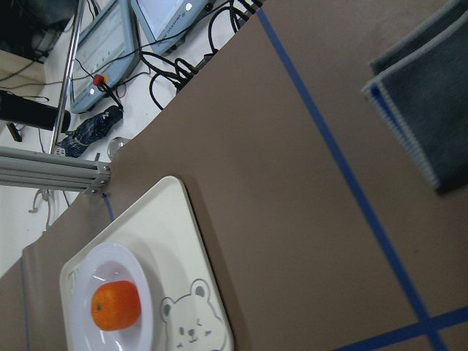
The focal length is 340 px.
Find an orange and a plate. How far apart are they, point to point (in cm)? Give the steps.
Orange: pixel (115, 308), depth ≈ 47.5 cm
Plate: pixel (110, 263), depth ≈ 56.4 cm
Offset across the image ≈ 5.7 cm
Depth offset = 56.4 - 47.5 = 8.9 cm
Total distance = sqrt(offset across the image^2 + depth offset^2) = sqrt(5.7^2 + 8.9^2) = 10.6 cm
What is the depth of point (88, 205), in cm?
65.2
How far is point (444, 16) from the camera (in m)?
0.290
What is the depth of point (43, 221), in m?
1.026
